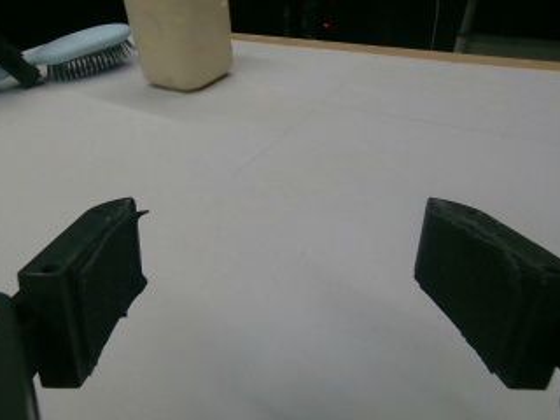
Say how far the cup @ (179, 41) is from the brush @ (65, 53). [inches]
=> approximately 6.1 inches
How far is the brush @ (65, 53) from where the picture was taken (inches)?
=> approximately 15.8 inches
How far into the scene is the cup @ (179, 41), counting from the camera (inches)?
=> approximately 13.6 inches
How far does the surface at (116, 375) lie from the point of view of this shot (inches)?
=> approximately 5.8 inches
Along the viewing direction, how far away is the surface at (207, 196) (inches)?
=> approximately 9.4 inches
